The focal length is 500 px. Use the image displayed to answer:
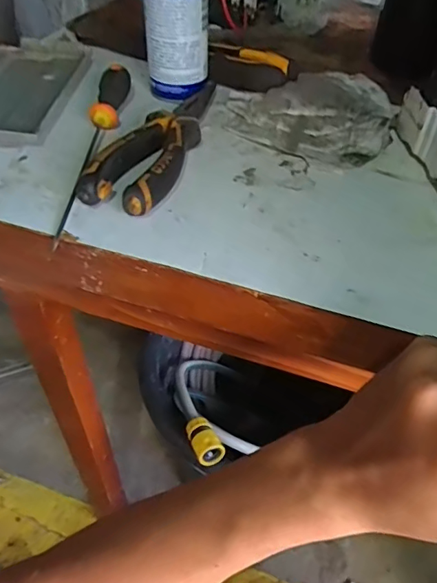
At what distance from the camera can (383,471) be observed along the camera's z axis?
21.8 cm

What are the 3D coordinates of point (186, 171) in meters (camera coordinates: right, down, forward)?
(-0.023, -0.088, 0.383)

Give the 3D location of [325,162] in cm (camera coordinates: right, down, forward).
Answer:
(8.3, -9.9, 39.5)

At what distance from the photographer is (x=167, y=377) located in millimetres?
822

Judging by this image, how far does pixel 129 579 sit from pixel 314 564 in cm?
68.1

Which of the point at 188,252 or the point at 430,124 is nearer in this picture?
the point at 188,252

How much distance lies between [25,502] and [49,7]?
3.521 feet

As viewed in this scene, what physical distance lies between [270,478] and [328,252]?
141mm

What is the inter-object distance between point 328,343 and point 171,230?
12.2 cm

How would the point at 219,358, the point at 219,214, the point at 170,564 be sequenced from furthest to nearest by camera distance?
the point at 219,358, the point at 219,214, the point at 170,564

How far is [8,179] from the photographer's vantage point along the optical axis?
364mm

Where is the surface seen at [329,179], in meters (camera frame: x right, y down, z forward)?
(0.083, -0.083, 0.381)

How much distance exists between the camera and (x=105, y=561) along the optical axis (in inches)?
11.86

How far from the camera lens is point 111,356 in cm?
121.4

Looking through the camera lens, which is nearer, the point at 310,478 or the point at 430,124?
the point at 310,478

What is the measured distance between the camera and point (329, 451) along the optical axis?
24.7cm

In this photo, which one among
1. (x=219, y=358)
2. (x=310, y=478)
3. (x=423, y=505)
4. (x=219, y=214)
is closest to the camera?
(x=423, y=505)

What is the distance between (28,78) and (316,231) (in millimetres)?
324

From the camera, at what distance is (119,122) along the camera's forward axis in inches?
17.14

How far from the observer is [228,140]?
1.376 ft

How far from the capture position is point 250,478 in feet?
0.906

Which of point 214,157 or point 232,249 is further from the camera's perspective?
point 214,157

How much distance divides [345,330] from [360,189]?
0.128m
